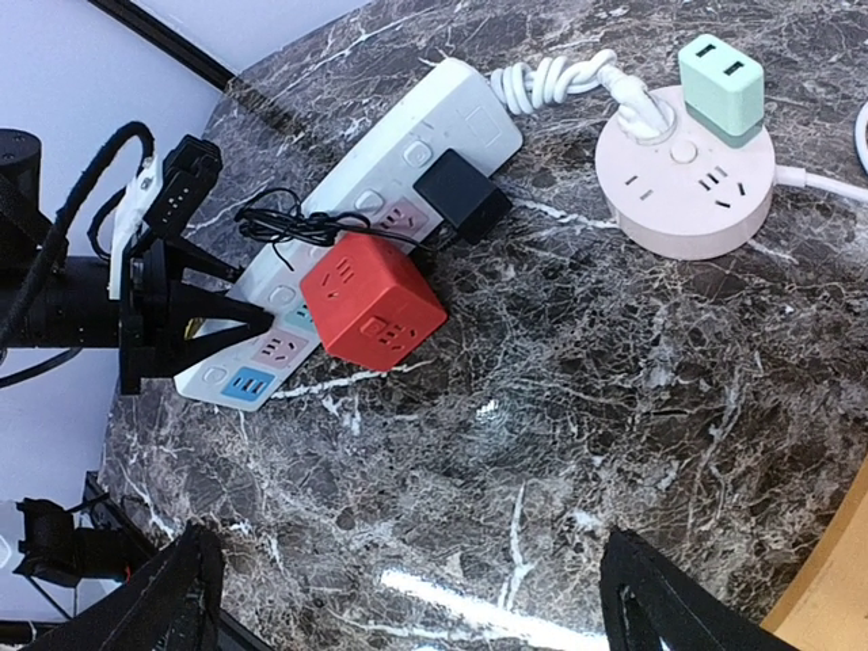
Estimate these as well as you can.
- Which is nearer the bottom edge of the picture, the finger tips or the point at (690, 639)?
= the point at (690, 639)
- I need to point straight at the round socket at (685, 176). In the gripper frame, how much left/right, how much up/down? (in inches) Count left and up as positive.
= -5.2, 2.7
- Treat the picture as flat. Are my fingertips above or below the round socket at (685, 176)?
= below
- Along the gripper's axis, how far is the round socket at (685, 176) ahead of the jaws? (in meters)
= 0.154
